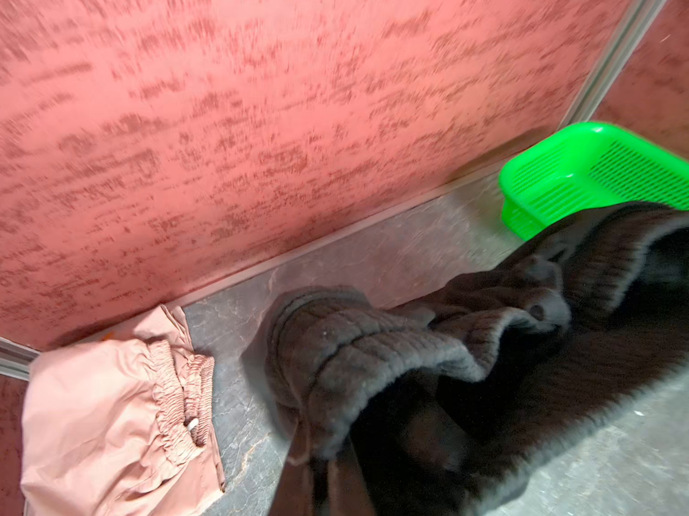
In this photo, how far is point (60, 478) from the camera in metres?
0.405

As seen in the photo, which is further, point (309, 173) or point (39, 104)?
point (309, 173)

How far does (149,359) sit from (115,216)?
215 millimetres

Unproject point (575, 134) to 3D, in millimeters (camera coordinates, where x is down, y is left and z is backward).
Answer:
(-214, -423, -601)

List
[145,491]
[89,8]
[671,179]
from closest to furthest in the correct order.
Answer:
[89,8], [145,491], [671,179]

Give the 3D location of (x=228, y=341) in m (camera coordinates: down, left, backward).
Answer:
(0.138, 0.205, -0.524)

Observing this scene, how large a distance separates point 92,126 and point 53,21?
0.092 meters

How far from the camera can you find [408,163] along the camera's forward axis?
0.596 meters

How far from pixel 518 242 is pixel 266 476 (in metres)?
0.563

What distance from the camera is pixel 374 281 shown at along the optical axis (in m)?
0.570

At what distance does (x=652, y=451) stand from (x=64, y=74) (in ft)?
2.595

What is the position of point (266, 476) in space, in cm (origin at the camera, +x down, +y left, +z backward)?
(29.0, 11.1, -42.5)

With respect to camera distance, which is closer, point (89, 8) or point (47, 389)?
point (89, 8)

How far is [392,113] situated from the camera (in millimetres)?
487

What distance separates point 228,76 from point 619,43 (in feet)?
2.301

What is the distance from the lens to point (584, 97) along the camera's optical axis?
679 millimetres

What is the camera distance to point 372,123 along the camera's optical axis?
0.483 m

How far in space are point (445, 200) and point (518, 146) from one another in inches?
8.92

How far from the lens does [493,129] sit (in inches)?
24.99

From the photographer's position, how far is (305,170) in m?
0.492

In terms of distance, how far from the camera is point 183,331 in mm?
524

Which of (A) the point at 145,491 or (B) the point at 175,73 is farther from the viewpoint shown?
(A) the point at 145,491

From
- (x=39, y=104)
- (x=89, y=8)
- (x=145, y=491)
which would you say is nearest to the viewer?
(x=89, y=8)
